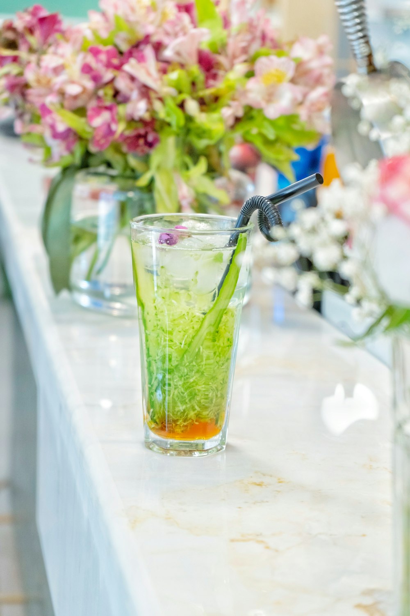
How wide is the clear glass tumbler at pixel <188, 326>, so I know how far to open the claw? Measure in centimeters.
It measures about 6 centimeters.
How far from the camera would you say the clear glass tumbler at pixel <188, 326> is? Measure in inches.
The camera is 30 inches from the clear glass tumbler at pixel <188, 326>.
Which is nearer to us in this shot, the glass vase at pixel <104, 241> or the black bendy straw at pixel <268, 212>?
I'd say the black bendy straw.
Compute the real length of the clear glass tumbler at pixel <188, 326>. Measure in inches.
I'd say 6 inches.
